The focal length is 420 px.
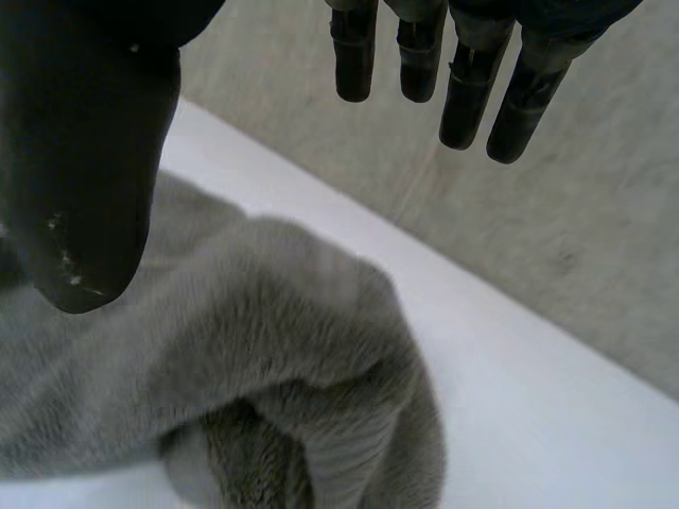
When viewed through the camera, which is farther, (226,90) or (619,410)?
(226,90)

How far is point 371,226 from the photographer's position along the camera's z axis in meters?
0.56

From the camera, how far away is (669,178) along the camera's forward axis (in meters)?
0.42

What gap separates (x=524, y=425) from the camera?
0.32 m

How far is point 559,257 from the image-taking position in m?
0.48

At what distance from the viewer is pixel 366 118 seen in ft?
1.94

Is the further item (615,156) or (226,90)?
(226,90)

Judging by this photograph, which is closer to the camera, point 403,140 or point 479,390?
point 479,390

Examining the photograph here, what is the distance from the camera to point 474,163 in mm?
521

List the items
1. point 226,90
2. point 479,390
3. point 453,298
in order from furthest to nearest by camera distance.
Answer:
point 226,90 > point 453,298 > point 479,390

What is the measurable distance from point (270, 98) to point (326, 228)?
291mm

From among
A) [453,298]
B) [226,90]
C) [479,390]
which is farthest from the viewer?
[226,90]

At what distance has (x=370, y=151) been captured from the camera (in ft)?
1.95

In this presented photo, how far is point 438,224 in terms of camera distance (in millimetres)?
557

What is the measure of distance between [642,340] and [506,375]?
20.2cm

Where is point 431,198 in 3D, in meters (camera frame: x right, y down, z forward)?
(0.127, -0.069, 0.557)

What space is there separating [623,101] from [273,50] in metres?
0.49

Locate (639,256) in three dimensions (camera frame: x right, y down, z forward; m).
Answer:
(0.325, 0.005, 0.443)

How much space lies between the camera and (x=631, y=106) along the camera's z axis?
42.7 centimetres

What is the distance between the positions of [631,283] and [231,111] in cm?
63.9

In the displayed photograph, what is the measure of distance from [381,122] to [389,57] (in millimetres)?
84

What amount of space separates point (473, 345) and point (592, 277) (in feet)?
0.61

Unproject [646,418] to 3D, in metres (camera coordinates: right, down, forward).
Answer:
(0.293, 0.158, 0.390)
